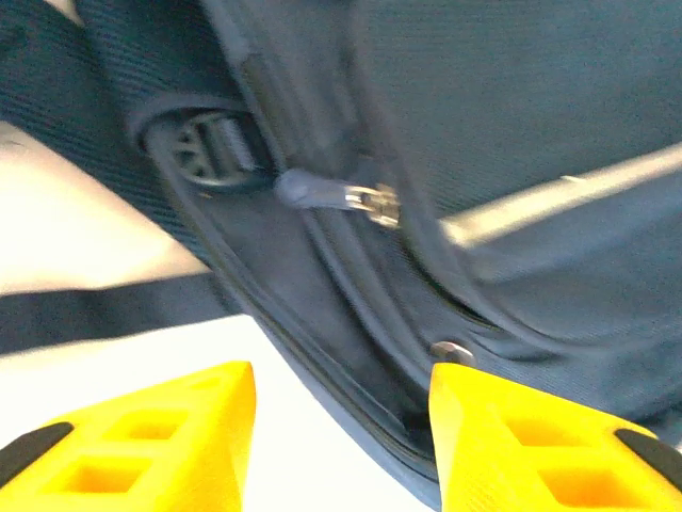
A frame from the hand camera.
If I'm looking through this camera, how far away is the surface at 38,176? 18.4 cm.
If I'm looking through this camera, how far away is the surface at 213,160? 16.9 cm.
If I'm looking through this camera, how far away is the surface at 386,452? 16.3 cm.
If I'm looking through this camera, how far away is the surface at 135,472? 5.9 cm.
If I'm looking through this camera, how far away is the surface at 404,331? 15.5 cm.
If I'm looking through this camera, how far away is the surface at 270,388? 20.5 cm.
